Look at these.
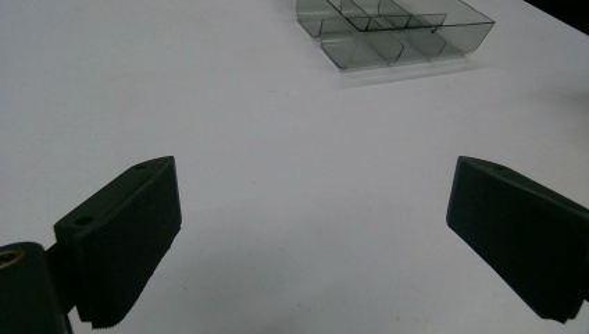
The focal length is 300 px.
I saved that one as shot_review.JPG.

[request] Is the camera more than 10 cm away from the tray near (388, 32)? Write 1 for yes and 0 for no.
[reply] 1
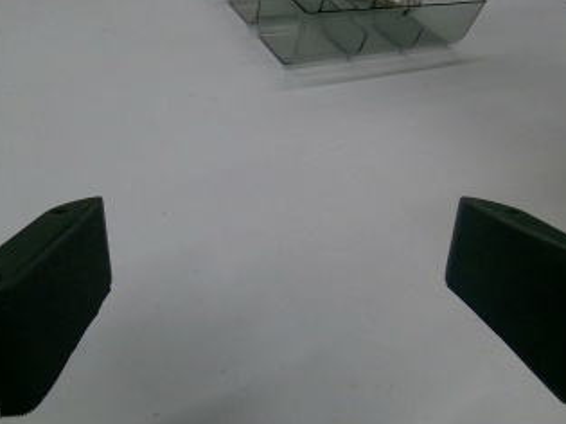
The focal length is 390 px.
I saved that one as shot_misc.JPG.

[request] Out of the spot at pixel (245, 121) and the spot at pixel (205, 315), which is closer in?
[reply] spot at pixel (205, 315)
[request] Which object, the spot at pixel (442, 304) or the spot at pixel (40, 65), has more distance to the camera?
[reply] spot at pixel (40, 65)
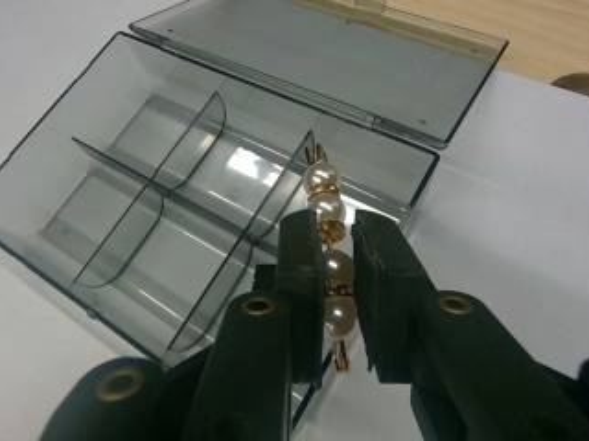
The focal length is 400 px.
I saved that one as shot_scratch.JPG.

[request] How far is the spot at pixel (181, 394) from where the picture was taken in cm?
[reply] 6.3
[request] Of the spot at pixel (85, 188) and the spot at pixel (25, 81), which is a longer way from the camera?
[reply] spot at pixel (25, 81)
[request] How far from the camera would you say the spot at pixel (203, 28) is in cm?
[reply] 27.2
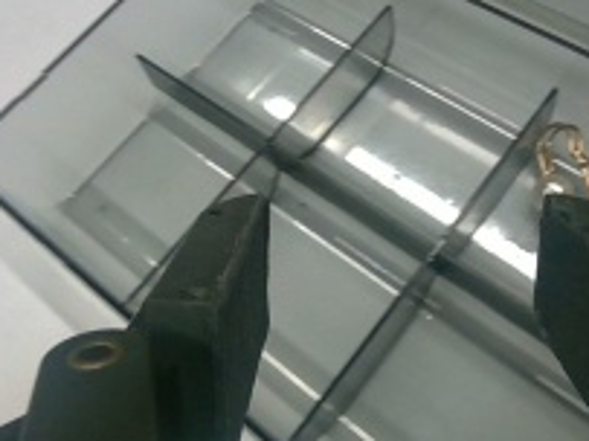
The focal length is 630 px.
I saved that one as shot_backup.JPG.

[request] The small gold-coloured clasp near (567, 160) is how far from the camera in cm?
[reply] 18.0
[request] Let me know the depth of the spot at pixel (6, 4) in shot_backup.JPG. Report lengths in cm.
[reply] 27.9
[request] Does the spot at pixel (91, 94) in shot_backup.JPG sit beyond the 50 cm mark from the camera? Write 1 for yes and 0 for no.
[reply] 0
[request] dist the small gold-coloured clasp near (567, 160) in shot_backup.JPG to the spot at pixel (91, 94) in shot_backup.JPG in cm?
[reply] 14.8
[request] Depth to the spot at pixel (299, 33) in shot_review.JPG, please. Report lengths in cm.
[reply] 32.5
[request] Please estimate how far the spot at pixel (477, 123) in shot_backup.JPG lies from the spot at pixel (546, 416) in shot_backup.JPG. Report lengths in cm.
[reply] 9.0
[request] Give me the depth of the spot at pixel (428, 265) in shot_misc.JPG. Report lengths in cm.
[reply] 20.1
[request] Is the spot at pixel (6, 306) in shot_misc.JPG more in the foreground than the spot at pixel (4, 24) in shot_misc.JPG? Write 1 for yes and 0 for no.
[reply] 1
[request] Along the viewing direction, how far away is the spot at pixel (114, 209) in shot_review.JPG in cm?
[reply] 6.5
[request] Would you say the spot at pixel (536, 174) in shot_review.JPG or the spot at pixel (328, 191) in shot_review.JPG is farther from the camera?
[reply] spot at pixel (536, 174) in shot_review.JPG
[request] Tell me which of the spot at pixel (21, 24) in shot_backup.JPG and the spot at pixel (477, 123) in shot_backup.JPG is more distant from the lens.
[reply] spot at pixel (21, 24) in shot_backup.JPG
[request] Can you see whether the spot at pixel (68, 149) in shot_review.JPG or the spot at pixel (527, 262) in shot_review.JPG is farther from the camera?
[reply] spot at pixel (68, 149) in shot_review.JPG
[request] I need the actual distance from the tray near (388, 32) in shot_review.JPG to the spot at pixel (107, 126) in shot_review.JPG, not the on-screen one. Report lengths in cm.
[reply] 24.6
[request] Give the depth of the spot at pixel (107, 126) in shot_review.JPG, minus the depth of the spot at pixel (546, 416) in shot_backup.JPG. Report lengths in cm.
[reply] 4.3
